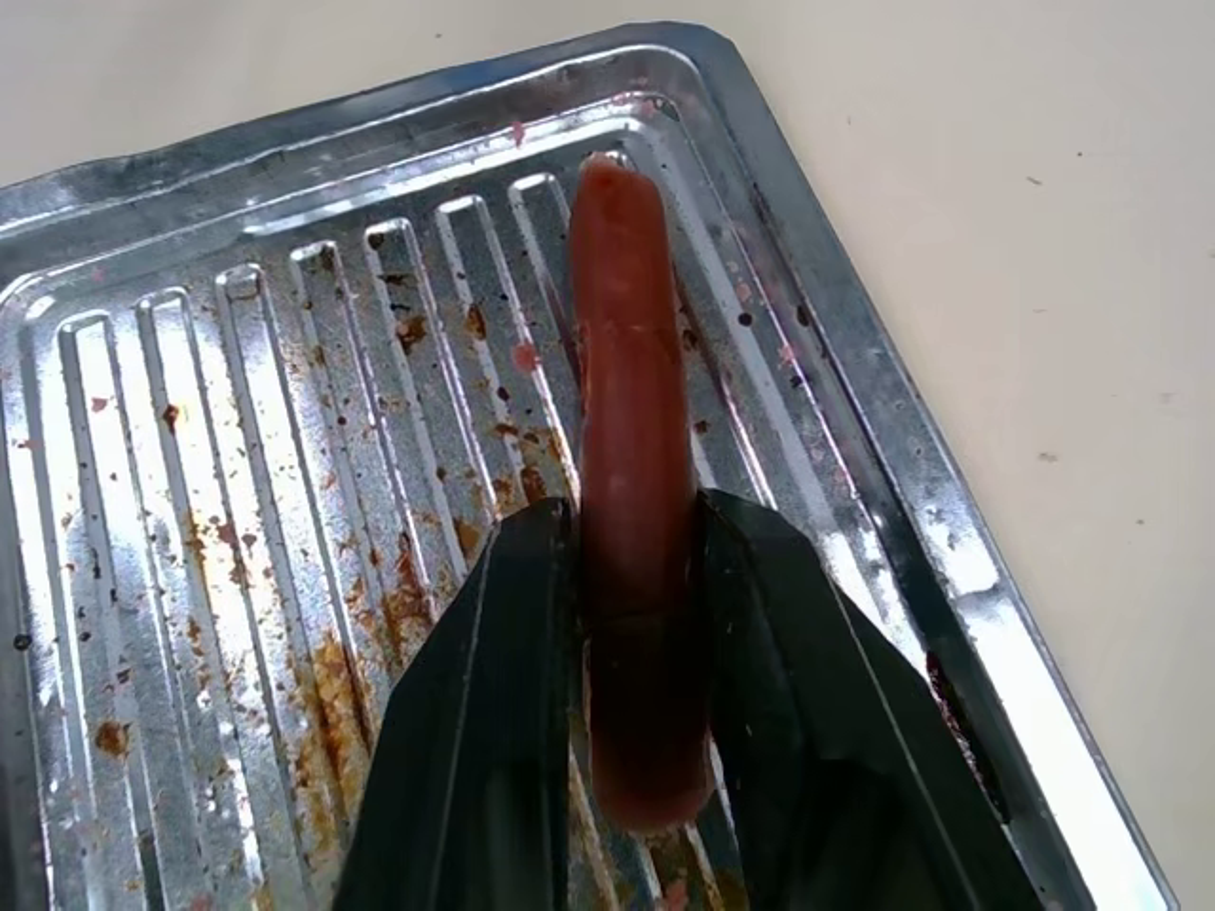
Input: Figure out the length of the dark red sausage.
Output: Around 9.1 cm
Input: What's the dark red sausage's width?
Output: Around 1.4 cm
